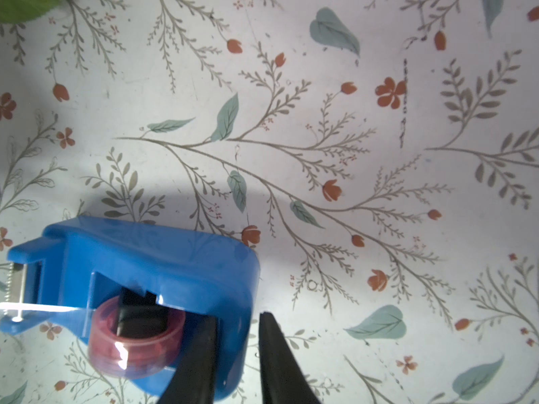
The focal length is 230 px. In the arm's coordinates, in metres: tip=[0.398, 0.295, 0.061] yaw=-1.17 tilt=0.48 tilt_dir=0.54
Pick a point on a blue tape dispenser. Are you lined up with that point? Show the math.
Blue tape dispenser: pixel (132, 283)
Going straight down, the gripper lands at: (239, 326)
Error right in the image ≈ -0.048 m
Error up in the image ≈ 0.016 m
Image right, in the arm's axes = (cos(yaw), sin(yaw)) = (cos(-1.17), sin(-1.17)) = (0.390, -0.921)
Image up, in the arm's axes = (-sin(yaw), cos(yaw)) = (0.921, 0.390)
Move = error right × image right + error up × image up = -0.048 × (0.390, -0.921) + 0.016 × (0.921, 0.390) = (-0.004, 0.050) m
Goal = tip + move = (0.398, 0.295) + (-0.004, 0.050) = (0.394, 0.345) m
Length of the move = √((-0.004)² + 0.050²) = 0.050 m
Lined up (within 0.02 m)? 0.050 ≥ 0.02, so no
